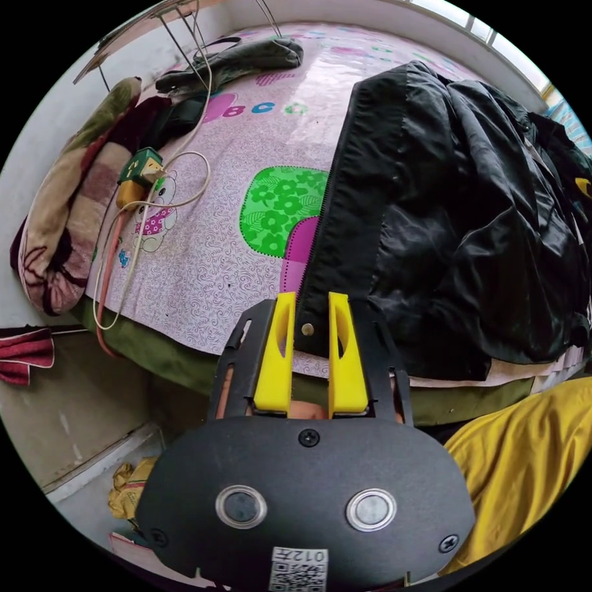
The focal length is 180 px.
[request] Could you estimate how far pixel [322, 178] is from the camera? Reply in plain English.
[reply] Pixel [322, 178] has a depth from the camera of 20.1 cm.
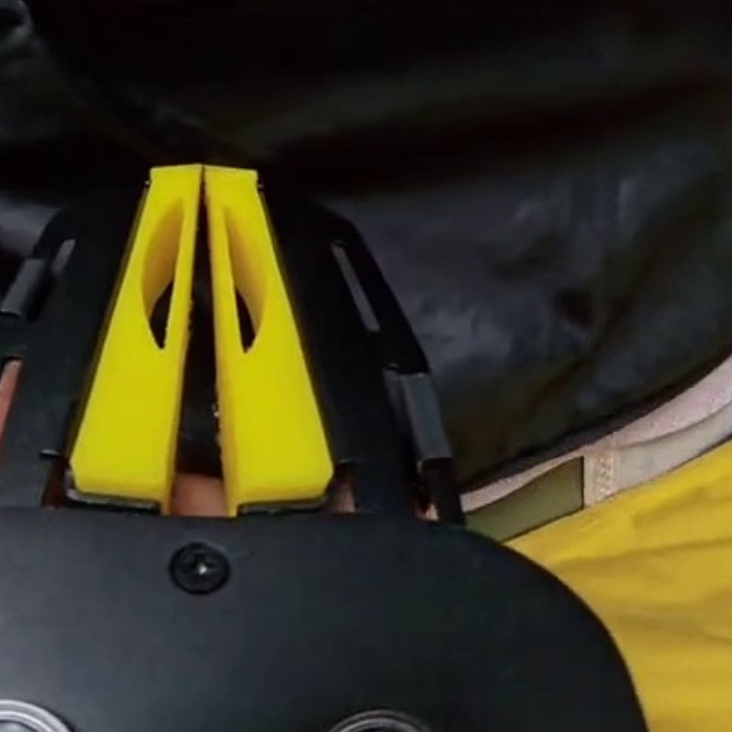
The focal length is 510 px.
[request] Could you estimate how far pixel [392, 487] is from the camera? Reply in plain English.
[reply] Pixel [392, 487] has a depth from the camera of 7.5 cm.
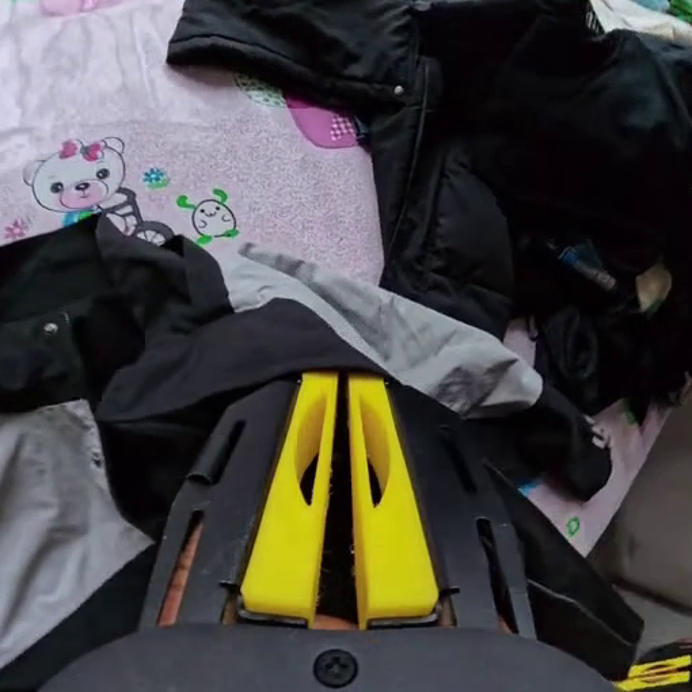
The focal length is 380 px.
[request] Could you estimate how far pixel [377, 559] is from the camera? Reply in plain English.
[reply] Pixel [377, 559] has a depth from the camera of 6.5 cm.
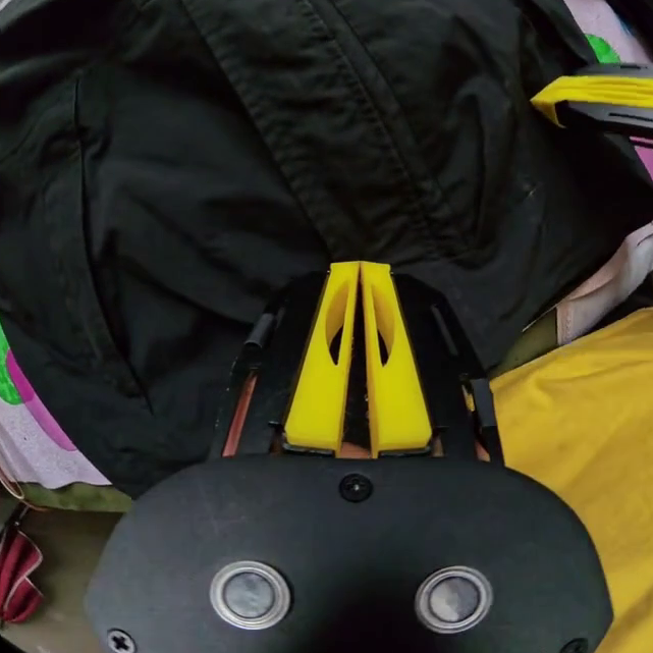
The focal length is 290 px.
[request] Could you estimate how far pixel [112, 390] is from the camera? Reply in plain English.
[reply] Pixel [112, 390] has a depth from the camera of 19.4 cm.
